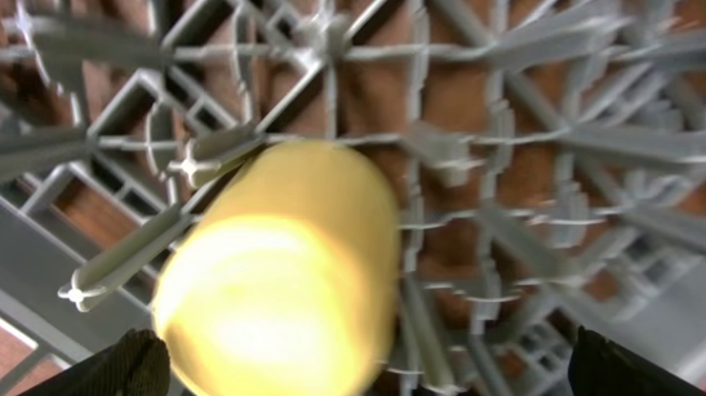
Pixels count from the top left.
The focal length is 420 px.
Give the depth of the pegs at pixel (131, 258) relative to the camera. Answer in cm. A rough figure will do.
Roughly 15 cm.
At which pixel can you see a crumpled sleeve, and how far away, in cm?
This photo doesn't show any crumpled sleeve.
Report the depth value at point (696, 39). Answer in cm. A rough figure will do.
Roughly 17 cm.
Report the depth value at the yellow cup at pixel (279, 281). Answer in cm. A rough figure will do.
Roughly 10 cm.
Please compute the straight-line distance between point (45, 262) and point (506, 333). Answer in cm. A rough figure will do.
Roughly 23 cm.
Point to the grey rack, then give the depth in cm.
(538, 139), 20 cm
